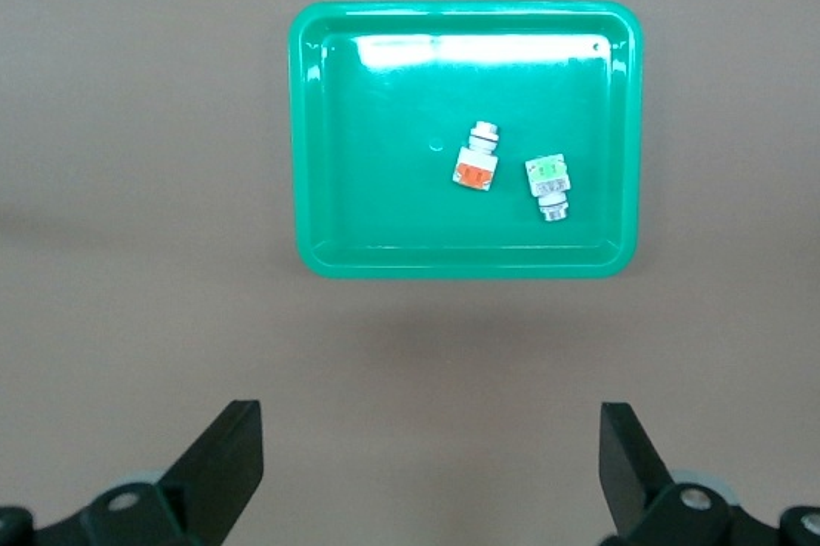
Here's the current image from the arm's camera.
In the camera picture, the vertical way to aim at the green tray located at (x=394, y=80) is up.
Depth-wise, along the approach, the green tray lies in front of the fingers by 16.3 inches.
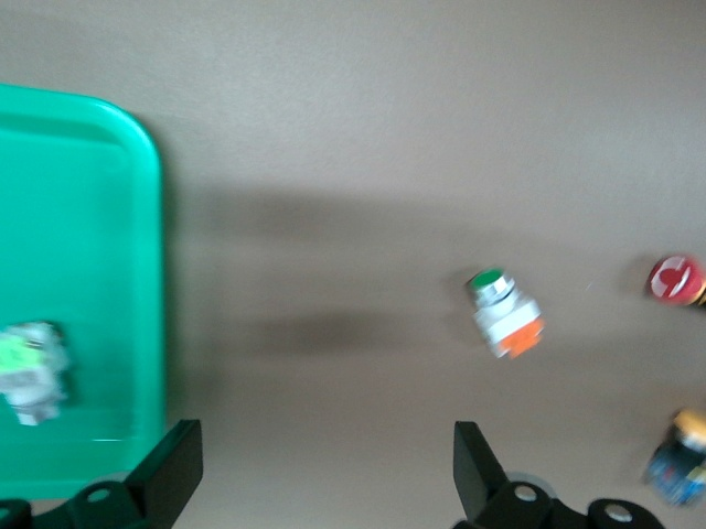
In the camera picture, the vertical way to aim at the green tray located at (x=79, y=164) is up.
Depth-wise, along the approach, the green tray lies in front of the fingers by 4.3 inches.
